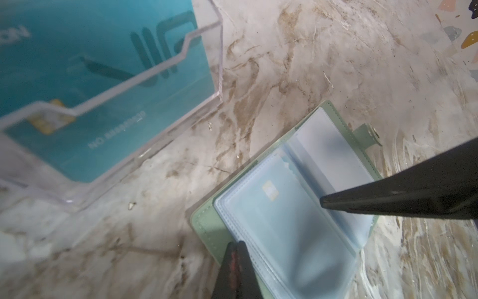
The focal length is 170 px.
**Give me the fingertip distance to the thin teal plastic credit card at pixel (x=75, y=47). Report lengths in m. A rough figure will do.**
0.11m

